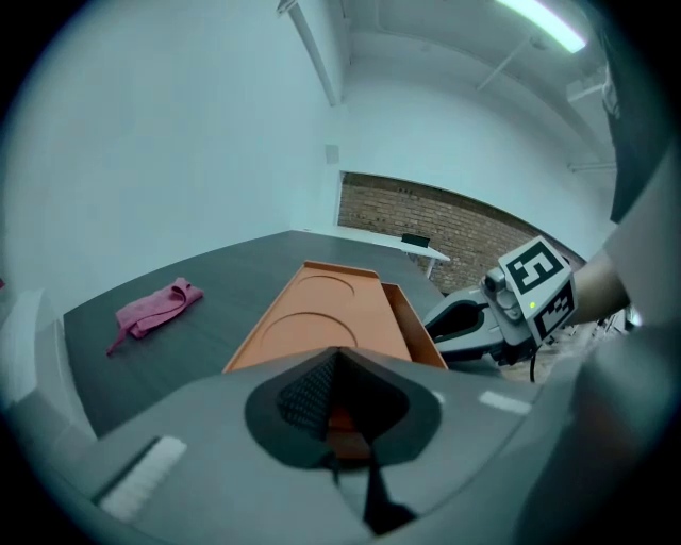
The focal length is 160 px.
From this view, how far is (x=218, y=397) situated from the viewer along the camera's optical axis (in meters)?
0.04

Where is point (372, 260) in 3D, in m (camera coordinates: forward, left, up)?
(0.653, -0.151, 0.045)

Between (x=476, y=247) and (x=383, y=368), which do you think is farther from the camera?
(x=476, y=247)

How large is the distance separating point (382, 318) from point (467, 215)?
2.16 metres

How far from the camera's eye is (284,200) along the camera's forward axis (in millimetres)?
924

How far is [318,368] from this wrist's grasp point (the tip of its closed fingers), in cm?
3.5

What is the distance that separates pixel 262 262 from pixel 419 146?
6.116 feet

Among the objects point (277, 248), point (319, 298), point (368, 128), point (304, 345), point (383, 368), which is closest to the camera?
point (383, 368)

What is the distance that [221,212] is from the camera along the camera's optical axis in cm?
51.0

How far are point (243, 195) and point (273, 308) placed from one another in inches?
25.92

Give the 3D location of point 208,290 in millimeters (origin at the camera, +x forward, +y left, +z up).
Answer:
(283, 267, -39)

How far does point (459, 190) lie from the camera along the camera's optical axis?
4.531ft

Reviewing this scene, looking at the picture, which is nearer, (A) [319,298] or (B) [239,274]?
(A) [319,298]

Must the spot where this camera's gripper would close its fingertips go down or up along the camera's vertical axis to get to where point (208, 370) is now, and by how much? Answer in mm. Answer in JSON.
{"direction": "down", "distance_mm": 60}

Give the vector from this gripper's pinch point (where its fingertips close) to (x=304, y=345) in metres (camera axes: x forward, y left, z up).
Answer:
(0.019, 0.035, -0.010)

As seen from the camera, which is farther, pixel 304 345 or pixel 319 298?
pixel 319 298

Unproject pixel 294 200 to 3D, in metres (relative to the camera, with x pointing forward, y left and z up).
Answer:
(1.044, 0.291, 0.489)

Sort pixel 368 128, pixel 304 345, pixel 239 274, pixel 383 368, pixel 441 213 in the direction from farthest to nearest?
1. pixel 441 213
2. pixel 368 128
3. pixel 239 274
4. pixel 304 345
5. pixel 383 368

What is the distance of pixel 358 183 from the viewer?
5.485 feet

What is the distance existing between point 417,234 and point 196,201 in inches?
77.01

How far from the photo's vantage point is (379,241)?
119.8 centimetres

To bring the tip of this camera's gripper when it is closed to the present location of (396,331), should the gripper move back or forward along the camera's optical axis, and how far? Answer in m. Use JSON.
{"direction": "forward", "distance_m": 0.041}

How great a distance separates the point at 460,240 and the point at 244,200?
2.17 m

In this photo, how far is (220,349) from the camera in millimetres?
168

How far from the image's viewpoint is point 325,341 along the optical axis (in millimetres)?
136

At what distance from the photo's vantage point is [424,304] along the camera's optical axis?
35.0cm

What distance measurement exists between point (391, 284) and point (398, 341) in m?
0.14
